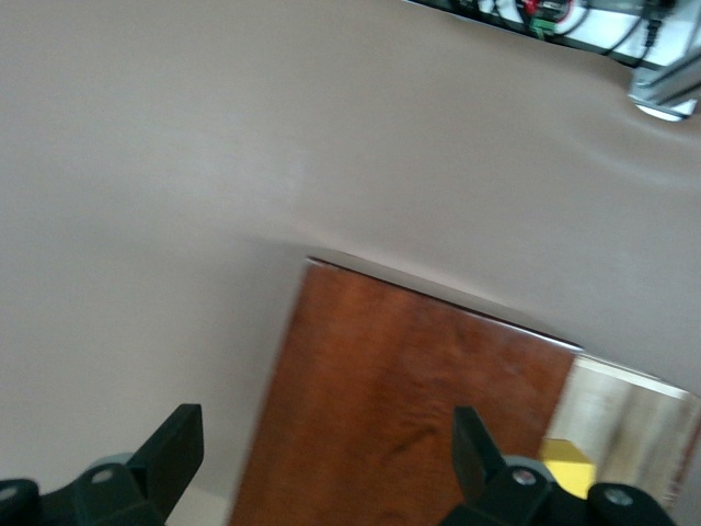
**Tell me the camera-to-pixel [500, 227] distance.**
58.0 cm

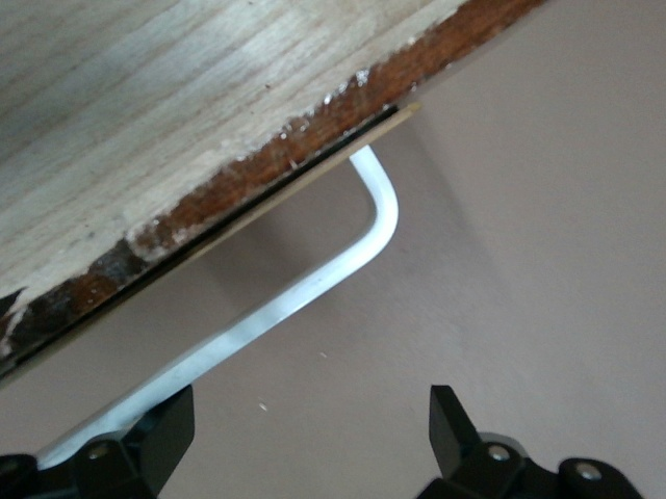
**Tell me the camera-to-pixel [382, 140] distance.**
27.1 cm

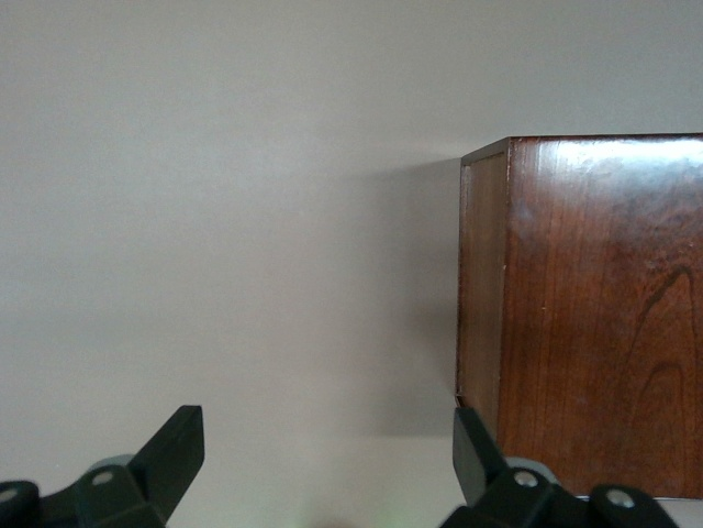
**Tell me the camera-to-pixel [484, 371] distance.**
45.2 cm

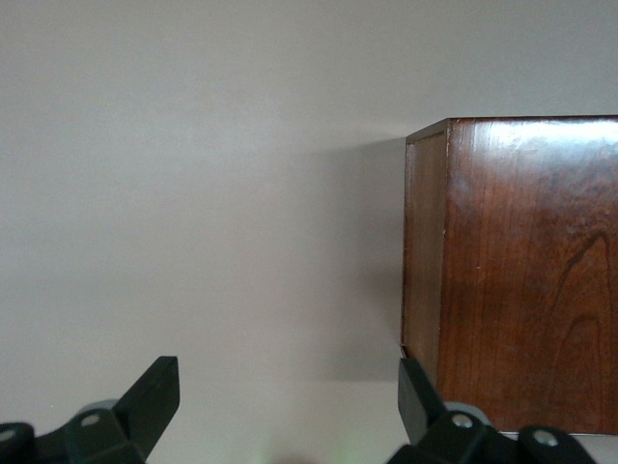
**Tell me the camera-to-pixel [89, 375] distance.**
67.5 cm

